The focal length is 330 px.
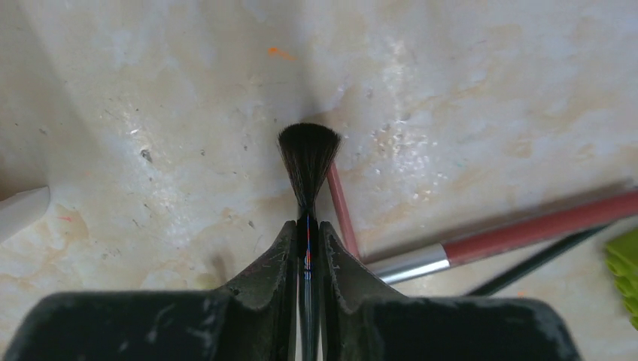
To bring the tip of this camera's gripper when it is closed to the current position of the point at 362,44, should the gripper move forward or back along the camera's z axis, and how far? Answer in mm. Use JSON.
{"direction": "back", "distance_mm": 23}

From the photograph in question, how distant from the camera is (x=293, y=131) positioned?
0.456 ft

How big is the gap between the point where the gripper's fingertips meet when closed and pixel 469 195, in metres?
0.076

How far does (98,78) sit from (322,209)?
0.360 feet

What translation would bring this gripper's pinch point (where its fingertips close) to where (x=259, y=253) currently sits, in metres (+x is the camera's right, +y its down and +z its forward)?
(-0.027, 0.016, 0.017)

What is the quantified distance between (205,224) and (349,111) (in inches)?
3.45

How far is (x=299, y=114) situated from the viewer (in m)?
0.137

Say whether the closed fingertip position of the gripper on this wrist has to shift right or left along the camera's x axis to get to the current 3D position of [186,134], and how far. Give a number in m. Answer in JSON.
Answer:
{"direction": "left", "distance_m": 0.054}

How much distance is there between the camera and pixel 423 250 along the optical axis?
6.20 inches

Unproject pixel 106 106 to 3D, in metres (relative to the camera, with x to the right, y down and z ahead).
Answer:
(-0.090, -0.032, 0.136)

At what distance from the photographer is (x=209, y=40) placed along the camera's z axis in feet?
0.412

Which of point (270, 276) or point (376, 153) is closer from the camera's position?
point (270, 276)

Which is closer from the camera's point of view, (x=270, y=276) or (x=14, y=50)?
(x=270, y=276)

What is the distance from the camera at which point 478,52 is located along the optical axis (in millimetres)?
127

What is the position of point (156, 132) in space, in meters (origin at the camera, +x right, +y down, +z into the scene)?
(-0.070, -0.022, 0.140)

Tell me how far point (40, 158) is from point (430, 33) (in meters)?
0.176

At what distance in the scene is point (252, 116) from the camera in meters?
0.138

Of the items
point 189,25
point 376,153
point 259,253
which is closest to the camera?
point 189,25

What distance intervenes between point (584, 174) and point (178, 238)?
196 millimetres

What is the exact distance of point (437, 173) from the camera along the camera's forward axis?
148 millimetres

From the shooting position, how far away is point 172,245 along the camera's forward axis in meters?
0.164

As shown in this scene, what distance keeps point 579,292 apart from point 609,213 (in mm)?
57

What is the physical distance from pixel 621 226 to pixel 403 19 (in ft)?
0.489

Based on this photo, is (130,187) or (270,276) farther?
(130,187)

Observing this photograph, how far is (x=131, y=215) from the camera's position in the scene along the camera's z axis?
0.157 m

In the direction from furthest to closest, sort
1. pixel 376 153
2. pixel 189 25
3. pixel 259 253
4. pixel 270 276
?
pixel 259 253, pixel 376 153, pixel 189 25, pixel 270 276

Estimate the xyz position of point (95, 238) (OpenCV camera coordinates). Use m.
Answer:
(-0.113, 0.028, 0.162)
